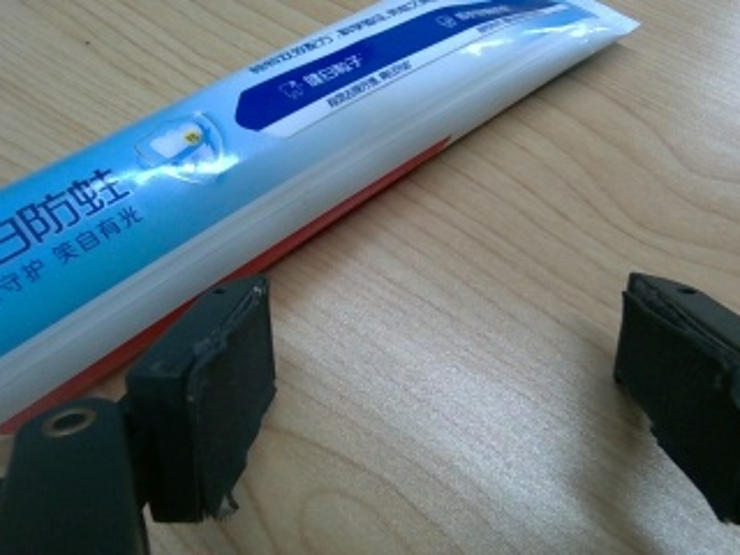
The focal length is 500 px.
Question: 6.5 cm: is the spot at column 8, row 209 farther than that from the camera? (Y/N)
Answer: Y.

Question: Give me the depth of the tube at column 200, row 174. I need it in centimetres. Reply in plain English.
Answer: Seen from the camera, the tube at column 200, row 174 lies at a depth of 9.6 cm.

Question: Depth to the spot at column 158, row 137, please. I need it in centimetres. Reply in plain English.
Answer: The distance from the camera to the spot at column 158, row 137 is 9.7 cm.

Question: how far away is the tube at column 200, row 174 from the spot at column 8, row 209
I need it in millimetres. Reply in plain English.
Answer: Measured point to point, the spot at column 8, row 209 and the tube at column 200, row 174 are 31 mm apart.

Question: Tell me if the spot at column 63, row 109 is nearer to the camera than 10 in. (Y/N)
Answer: Y.

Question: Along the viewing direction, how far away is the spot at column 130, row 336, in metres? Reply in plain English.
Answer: In camera coordinates, the spot at column 130, row 336 has a depth of 0.096 m.

